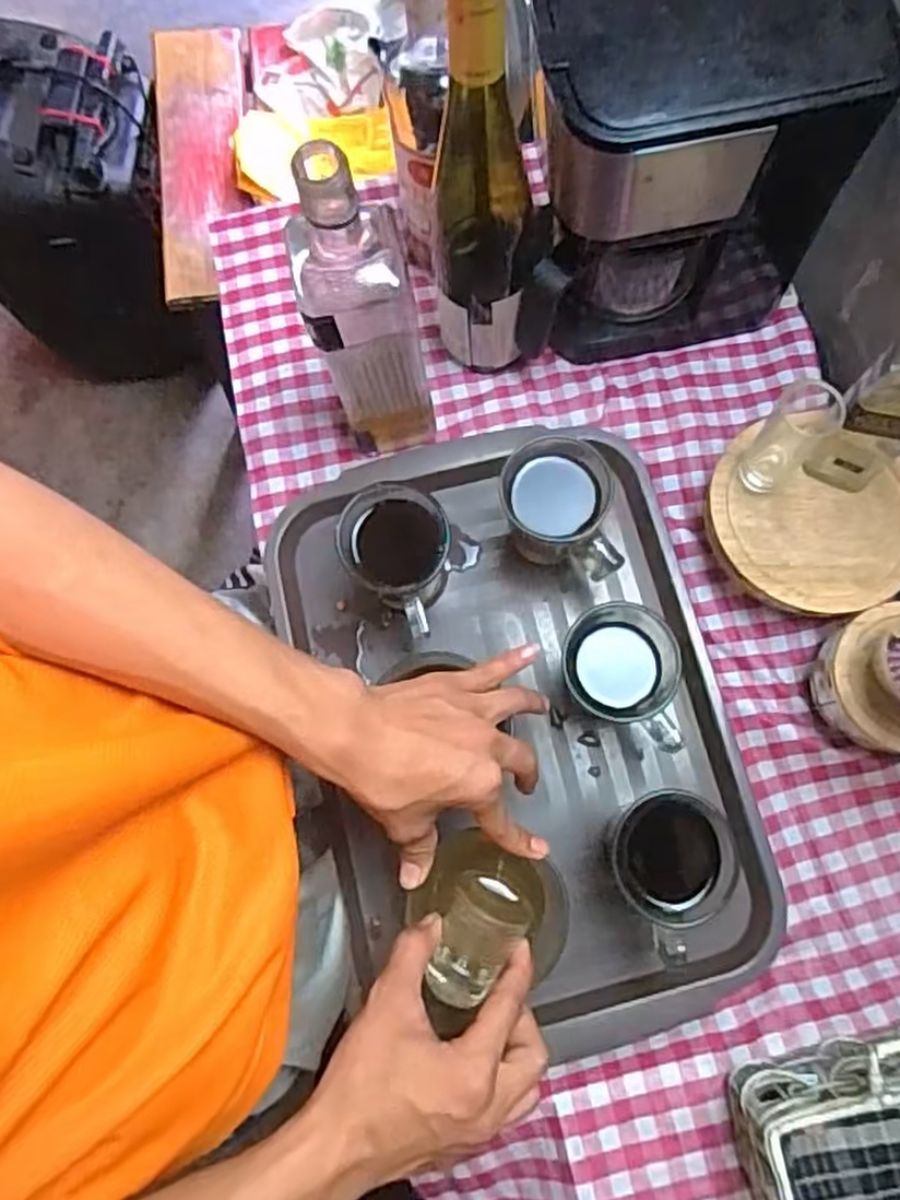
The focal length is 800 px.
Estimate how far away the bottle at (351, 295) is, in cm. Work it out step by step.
Edges: (315, 140), (389, 452)
Physical size ~ 20.6 cm
Apparent size = sqrt((389 - 315)**2 + (452 - 140)**2) = 321 px
Depth = focal length * physical size / apparent size = 800 * 20.6 / 321 = 51.3 cm
